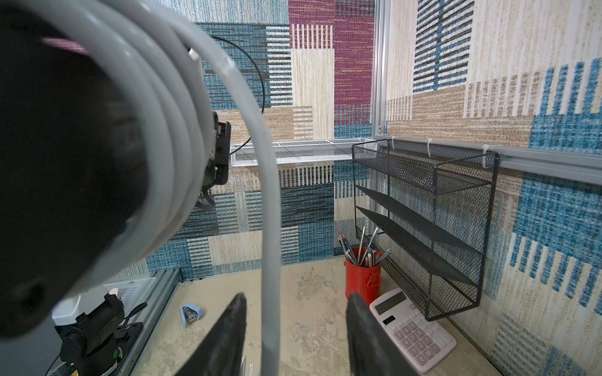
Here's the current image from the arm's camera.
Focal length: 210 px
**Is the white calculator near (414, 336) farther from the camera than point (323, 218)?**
no

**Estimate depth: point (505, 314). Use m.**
approximately 0.406 meters

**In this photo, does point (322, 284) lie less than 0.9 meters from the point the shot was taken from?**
yes

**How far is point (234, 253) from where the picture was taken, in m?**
approximately 0.783 meters

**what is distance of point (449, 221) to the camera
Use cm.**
approximately 48.4 centimeters

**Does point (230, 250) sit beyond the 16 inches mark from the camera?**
yes

